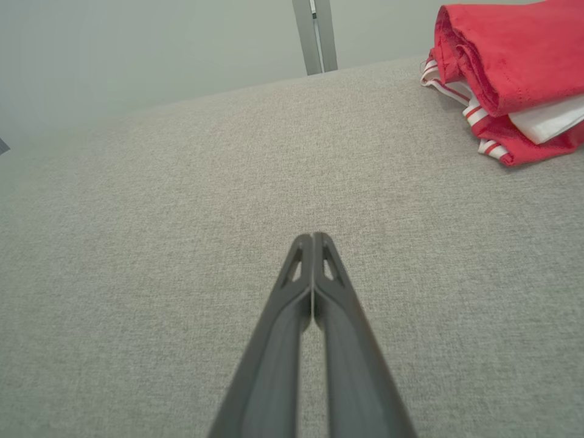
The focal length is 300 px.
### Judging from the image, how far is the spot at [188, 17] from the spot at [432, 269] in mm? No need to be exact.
That's roughly 745 mm.

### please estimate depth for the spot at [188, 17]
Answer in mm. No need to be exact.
652 mm, roughly.

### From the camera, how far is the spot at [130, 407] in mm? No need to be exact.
About 164 mm.

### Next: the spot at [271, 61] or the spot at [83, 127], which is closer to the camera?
The nearer one is the spot at [83, 127].

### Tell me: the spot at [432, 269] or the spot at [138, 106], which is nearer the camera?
The spot at [432, 269] is nearer.

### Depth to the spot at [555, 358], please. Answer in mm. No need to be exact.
Approximately 129 mm.

